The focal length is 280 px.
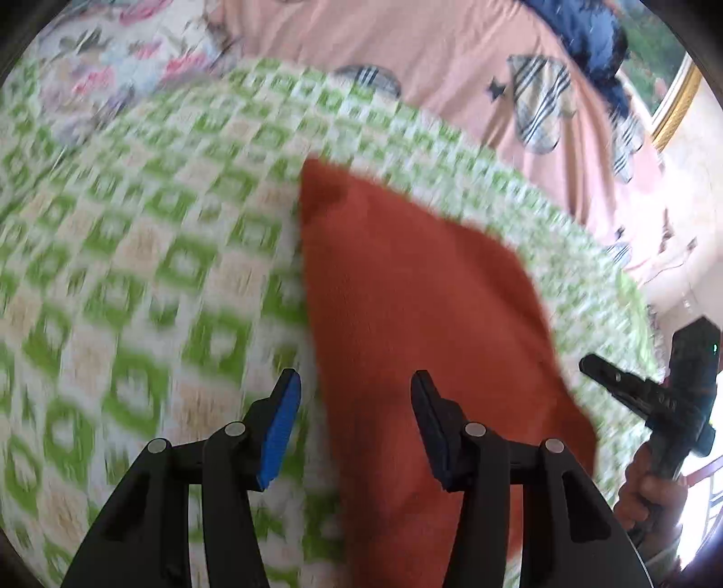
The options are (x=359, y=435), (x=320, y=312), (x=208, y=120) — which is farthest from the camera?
(x=208, y=120)

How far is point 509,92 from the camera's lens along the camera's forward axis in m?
0.32

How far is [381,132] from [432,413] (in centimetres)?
38.5

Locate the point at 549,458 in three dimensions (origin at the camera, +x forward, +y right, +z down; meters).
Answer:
(0.058, 0.057, 0.045)

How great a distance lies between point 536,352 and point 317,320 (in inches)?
7.40

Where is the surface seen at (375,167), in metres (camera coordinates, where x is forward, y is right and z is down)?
(0.300, 0.023, -0.161)

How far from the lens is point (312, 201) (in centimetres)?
20.9

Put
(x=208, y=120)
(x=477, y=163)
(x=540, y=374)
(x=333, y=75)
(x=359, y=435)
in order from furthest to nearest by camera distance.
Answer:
(x=477, y=163) → (x=333, y=75) → (x=208, y=120) → (x=540, y=374) → (x=359, y=435)

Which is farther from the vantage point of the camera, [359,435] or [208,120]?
[208,120]

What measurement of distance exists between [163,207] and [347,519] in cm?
24.0

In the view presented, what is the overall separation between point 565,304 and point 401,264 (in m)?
0.37

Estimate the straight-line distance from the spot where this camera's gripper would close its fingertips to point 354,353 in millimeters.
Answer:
14

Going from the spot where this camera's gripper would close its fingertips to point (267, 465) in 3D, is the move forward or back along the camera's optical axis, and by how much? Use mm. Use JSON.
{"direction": "back", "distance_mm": 64}

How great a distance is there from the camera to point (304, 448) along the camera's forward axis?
13.6 cm

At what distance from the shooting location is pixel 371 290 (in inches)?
6.44

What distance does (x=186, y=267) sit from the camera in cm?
15.9

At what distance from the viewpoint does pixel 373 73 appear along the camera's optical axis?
346 millimetres

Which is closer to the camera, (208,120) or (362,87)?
(208,120)

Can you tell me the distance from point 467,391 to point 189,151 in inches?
12.41

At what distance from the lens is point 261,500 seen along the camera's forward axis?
0.362 ft

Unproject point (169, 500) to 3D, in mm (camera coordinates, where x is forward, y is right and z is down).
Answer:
(47, -48, 51)

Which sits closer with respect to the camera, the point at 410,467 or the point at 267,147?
the point at 410,467

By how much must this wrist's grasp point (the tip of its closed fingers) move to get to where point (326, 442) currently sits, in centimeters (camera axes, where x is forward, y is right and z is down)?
(1.2, -1.6, 4.1)

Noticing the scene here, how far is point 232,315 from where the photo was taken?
0.519ft

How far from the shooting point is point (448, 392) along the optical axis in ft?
0.49

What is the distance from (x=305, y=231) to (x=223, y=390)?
4.58 inches

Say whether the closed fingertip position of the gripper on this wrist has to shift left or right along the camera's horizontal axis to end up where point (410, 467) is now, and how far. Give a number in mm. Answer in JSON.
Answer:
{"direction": "right", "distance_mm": 26}
